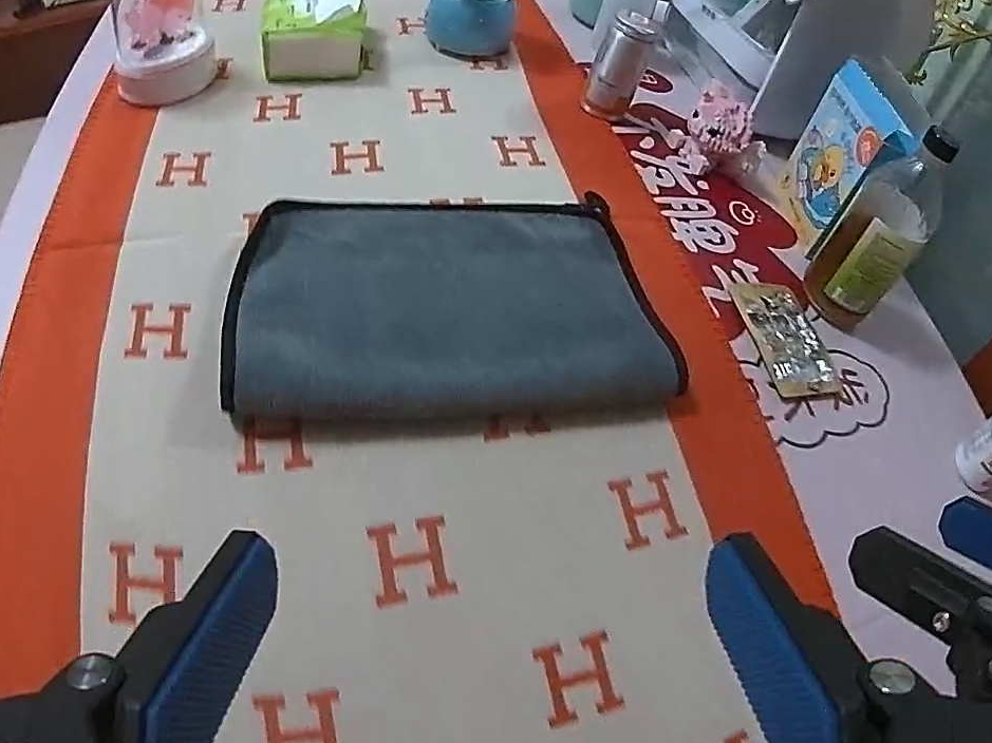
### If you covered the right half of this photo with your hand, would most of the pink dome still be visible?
yes

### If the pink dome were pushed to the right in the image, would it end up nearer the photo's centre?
yes

